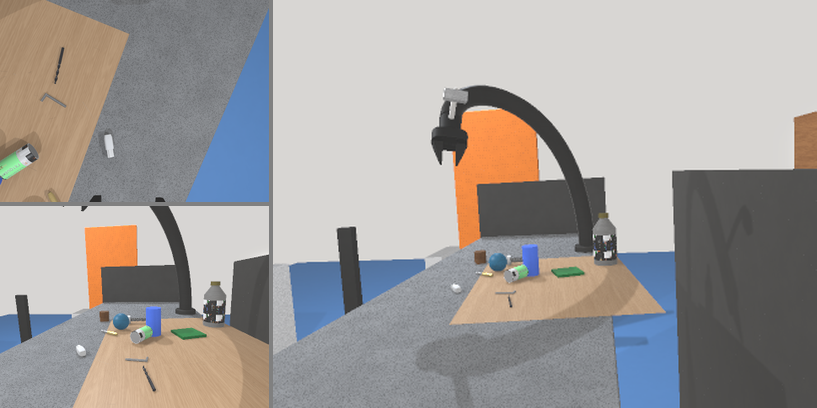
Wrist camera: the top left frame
Operator: i need the depth for the battery seen at (17, 161)
Roughly is fine.
Robot: 38 centimeters.
Operator: Find the distance between the hex key seen at (53, 99) and the camera. Roughly is fine.
Robot: 43 centimeters.
Operator: how far between the battery seen at (17, 161) and the hex key seen at (53, 99)
Roughly is fine.
Robot: 12 centimeters.
Operator: How far from the camera would you say the plug seen at (108, 145) is? Roughly is fine.
Robot: 43 centimeters.
Operator: How much further away from here is the spot at (253, 173) than the spot at (102, 34)? Roughly is fine.
Robot: 97 centimeters.
Operator: How much distance lies between the spot at (111, 156) and the spot at (170, 138), point to point? Roughly is fine.
Robot: 13 centimeters.
